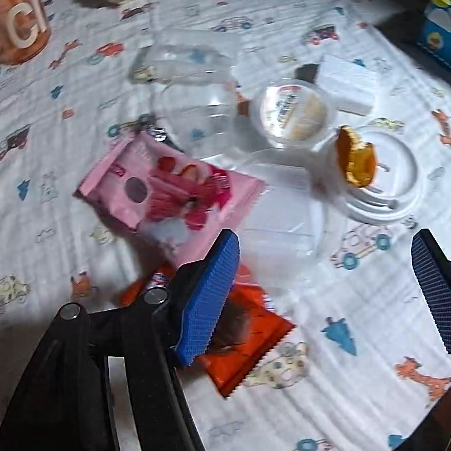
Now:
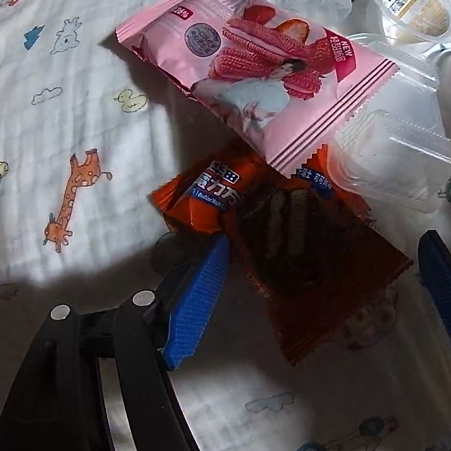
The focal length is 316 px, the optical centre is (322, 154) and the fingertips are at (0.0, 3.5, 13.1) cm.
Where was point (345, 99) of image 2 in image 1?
[226, 222]
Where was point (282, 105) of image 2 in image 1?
[185, 237]
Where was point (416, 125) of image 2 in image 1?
[281, 229]
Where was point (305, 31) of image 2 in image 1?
[196, 174]
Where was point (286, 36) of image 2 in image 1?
[186, 179]
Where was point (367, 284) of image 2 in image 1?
[259, 343]
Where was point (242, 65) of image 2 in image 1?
[162, 206]
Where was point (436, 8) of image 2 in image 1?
[316, 105]
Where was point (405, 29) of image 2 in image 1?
[287, 137]
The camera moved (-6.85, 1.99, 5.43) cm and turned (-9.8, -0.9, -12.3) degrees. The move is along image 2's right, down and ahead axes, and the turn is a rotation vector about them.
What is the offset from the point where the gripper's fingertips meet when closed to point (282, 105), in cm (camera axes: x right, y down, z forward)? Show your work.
In image 1: (185, 237)
Lens distortion: too large to triangulate
Depth by eye ≈ 12.0 cm
Right of the camera = (x - centre x) · depth / focal length = (282 - 322) · 12.0 / 316 = -1.5 cm
Down from the camera = (y - centre y) · depth / focal length = (105 - 154) · 12.0 / 316 = -1.9 cm
From the fingertips = (right, down, depth) - fingertips = (-1.5, -1.9, 12.0) - (0.0, 3.5, 13.1) = (-1.5, -5.4, -1.1) cm
Is that point where the fingertips would close? no
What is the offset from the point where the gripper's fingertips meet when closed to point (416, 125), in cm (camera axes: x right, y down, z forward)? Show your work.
In image 1: (281, 229)
Lens distortion: small
Corrected for the turn = (281, 229) rotated by (9.8, 0.9, 12.3) degrees = (278, 164)
Disparity in x = 278 - 416 = -138 px
Pixels from centre = 278 - 322 = -44 px
Depth = (focal length · move right - pixels from centre · move ahead) / disparity = (316 · (-6.85) - (-44) · 5.43) / (-138) = (-2164.6 - (-238.92)) / (-138) = -1925.68 / (-138) = 14.0 cm
Right of the camera ≈ 4.3 cm
Down from the camera ≈ -1.3 cm
From the fingertips = (right, down, depth) - fingertips = (4.3, -1.3, 14.0) - (0.0, 3.5, 13.1) = (4.3, -4.8, 0.9) cm
Is that point where the fingertips would close? no
